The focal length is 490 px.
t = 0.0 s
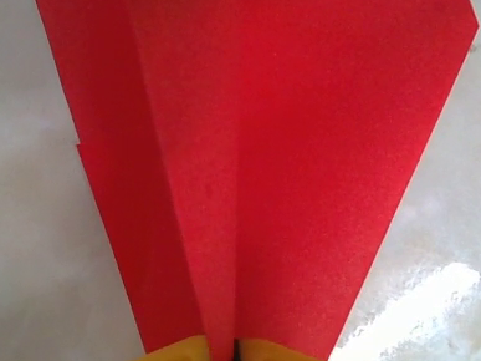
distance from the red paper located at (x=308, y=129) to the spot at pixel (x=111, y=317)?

Just about 2.3 inches.

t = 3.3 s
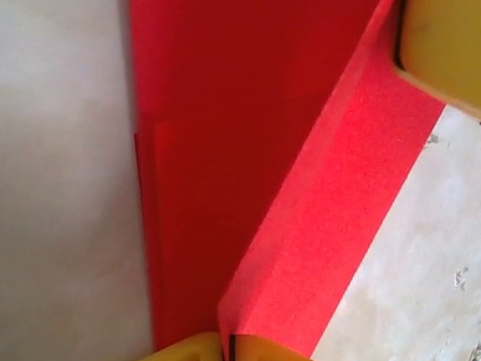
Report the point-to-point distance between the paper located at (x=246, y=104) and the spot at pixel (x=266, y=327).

About 2.0 inches.

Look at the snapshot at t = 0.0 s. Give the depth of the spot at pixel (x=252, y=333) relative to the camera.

I'd say 4.1 inches.

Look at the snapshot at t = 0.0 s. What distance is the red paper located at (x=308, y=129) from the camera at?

Looks like 4.3 inches.

